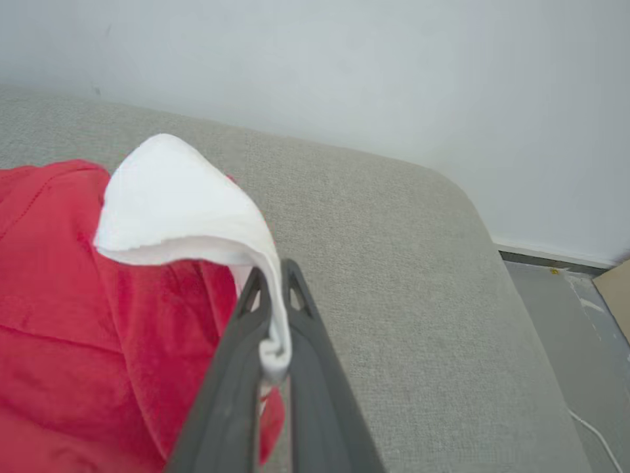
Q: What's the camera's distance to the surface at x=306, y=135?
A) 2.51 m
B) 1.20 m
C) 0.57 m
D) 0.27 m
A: C
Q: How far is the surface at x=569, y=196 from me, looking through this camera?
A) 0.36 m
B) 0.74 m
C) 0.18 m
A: B
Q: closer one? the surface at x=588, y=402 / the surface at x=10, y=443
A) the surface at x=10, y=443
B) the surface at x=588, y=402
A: A
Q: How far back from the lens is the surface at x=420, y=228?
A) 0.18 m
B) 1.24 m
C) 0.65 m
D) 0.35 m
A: D
